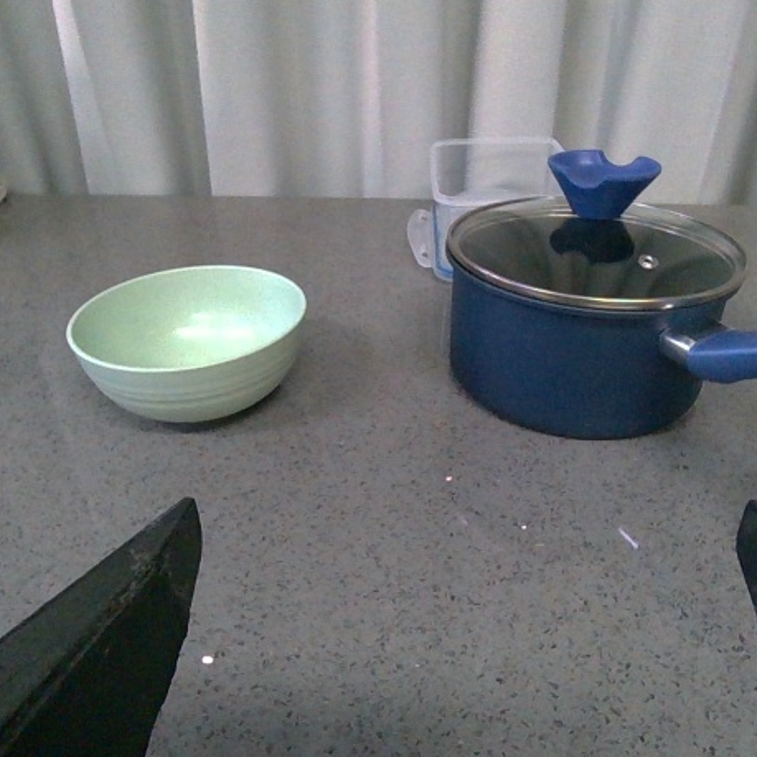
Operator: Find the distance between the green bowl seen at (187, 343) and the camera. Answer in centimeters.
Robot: roughly 43 centimeters
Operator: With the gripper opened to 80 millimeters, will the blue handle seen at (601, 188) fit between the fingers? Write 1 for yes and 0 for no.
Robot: 1
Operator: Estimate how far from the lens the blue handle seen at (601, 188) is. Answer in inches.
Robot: roughly 14 inches
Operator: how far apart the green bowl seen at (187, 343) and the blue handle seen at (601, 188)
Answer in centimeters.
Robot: roughly 27 centimeters
